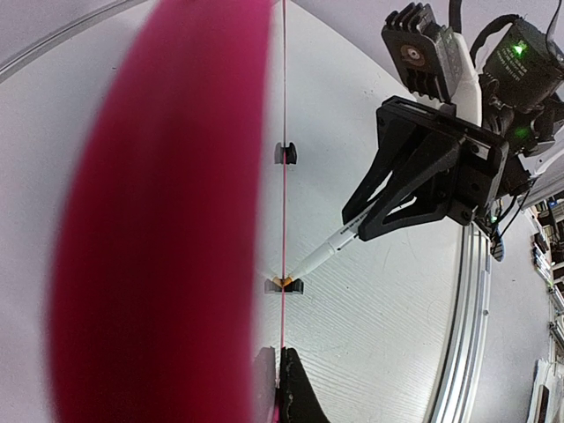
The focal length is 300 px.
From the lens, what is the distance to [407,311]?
360mm

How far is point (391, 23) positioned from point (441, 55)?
0.03m

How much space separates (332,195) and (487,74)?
0.793 ft

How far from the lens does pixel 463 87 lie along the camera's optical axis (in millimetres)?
155

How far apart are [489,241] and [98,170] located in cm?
68.6

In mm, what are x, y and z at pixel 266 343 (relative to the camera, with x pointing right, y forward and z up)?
(-8, 268, -132)

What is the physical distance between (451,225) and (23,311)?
0.63 m

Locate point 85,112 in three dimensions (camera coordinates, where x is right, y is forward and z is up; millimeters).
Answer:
(-216, 285, 107)

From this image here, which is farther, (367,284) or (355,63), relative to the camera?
(355,63)

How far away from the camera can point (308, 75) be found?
47.8 cm

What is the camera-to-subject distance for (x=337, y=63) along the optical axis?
54.0 centimetres

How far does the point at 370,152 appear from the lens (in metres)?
0.46

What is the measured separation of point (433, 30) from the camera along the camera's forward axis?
11.7 cm

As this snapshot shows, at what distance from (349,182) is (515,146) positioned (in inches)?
9.01

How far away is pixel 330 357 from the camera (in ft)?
0.95

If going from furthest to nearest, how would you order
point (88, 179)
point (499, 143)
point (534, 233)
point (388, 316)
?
1. point (534, 233)
2. point (388, 316)
3. point (88, 179)
4. point (499, 143)

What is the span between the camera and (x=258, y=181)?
0.34m

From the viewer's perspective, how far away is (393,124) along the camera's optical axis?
0.19 metres

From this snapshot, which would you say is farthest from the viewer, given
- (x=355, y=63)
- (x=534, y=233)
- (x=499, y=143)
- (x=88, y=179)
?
(x=534, y=233)

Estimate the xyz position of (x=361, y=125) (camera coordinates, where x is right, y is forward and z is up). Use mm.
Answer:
(147, 481, 136)

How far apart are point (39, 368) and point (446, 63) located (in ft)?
1.20

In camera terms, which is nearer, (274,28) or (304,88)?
(304,88)

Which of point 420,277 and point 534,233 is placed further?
point 534,233
